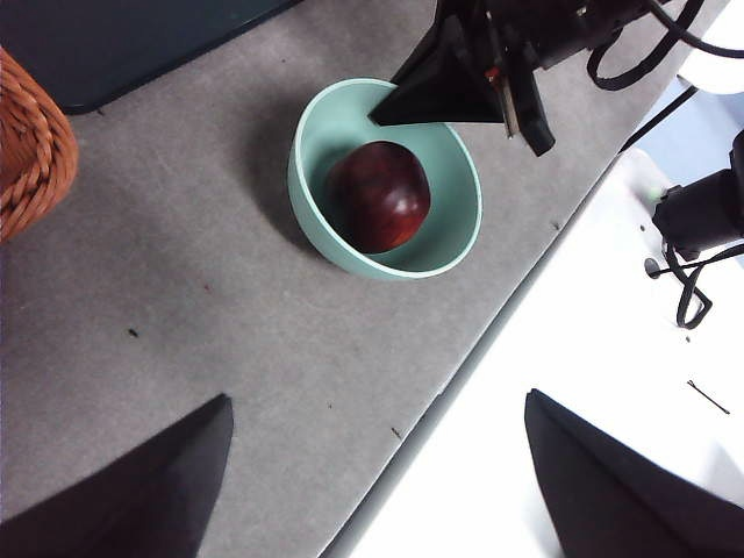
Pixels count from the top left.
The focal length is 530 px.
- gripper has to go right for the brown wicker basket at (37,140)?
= No
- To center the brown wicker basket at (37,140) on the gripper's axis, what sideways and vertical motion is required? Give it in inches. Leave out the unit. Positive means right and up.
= [-5.5, 1.9]
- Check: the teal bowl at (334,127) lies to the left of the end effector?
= Yes
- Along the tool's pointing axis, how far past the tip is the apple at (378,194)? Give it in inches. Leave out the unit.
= 7.1
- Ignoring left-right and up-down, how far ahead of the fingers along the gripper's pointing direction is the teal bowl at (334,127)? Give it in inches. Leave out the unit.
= 9.1
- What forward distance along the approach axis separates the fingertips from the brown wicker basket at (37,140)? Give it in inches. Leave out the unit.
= 4.6
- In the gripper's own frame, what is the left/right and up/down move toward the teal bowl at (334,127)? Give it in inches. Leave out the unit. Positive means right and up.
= [-1.2, 1.8]
